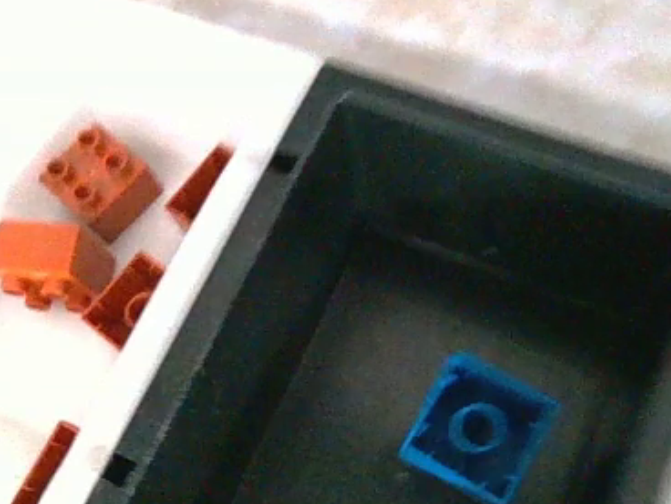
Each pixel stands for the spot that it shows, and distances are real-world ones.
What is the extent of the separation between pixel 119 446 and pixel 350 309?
0.353ft

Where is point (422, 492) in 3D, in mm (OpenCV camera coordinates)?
(28, 78, 228)

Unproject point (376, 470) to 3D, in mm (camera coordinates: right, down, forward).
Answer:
(14, 72, 233)

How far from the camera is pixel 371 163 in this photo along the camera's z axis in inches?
8.85

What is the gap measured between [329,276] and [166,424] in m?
0.09

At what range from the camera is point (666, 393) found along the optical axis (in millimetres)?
159

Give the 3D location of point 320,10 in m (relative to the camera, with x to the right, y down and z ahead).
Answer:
(-0.007, -0.103, 0.319)

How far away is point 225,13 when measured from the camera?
325mm

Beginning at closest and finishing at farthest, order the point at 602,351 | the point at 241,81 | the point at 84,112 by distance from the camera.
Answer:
the point at 241,81 → the point at 602,351 → the point at 84,112

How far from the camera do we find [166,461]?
17.6cm

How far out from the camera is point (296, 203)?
198 mm

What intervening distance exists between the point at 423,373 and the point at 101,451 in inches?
4.53

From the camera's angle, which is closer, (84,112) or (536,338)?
(536,338)

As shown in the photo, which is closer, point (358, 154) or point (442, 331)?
point (358, 154)

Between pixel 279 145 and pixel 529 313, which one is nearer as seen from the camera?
pixel 279 145

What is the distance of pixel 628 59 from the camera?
0.947ft

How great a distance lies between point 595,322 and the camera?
0.24m

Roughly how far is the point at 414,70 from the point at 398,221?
0.07 meters

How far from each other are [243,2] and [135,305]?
153mm

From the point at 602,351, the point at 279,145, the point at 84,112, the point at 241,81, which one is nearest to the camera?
the point at 279,145

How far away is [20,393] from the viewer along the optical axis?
261 mm

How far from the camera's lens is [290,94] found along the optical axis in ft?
0.68
